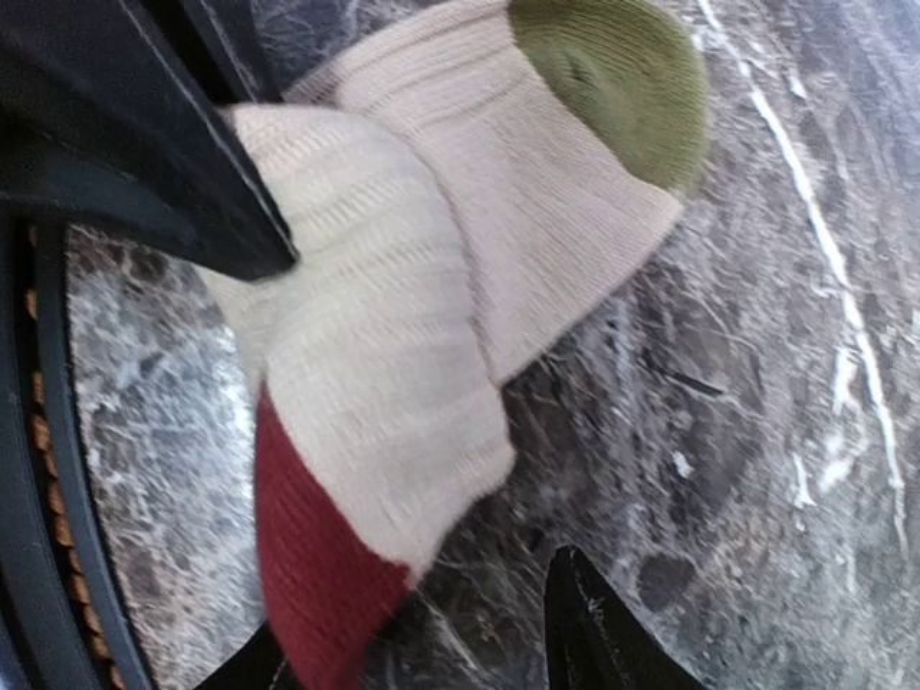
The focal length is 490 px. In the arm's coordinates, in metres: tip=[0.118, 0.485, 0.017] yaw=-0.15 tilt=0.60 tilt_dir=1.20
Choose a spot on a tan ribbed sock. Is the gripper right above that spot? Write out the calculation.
Tan ribbed sock: at (538, 114)
Where the gripper would land: (445, 588)
Error right in the picture ≈ 0.021 m
Error up in the picture ≈ 0.105 m
Picture right, in the arm's axes = (cos(yaw), sin(yaw)) = (cos(-0.15), sin(-0.15)) = (0.989, -0.149)
Picture up, in the arm's axes = (-sin(yaw), cos(yaw)) = (0.149, 0.989)
Move = error right × picture right + error up × picture up = 0.021 × (0.989, -0.149) + 0.105 × (0.149, 0.989) = (0.036, 0.101) m
Goal = tip + move = (0.118, 0.485) + (0.036, 0.101) = (0.154, 0.586) m
Length of the move = √(0.036² + 0.101²) = 0.107 m
Lined up (within 0.02 m)? 0.107 ≥ 0.02, so no
